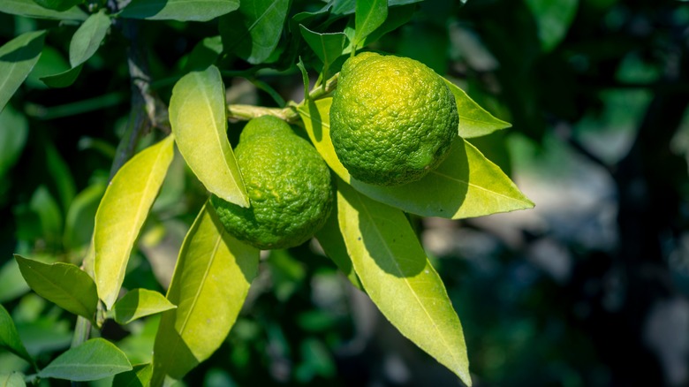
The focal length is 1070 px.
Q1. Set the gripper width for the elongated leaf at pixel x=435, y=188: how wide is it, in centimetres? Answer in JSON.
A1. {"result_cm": 4.2}

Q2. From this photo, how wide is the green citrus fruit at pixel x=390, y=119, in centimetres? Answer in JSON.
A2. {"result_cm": 6.2}

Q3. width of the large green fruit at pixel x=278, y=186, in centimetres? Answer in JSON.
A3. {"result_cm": 6.2}

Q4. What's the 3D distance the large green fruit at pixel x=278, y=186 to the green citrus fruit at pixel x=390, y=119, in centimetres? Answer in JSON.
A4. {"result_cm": 6.9}

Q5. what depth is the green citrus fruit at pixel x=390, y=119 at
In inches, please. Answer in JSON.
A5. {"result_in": 19.1}

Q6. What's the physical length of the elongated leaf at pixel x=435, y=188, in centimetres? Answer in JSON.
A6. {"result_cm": 11.3}

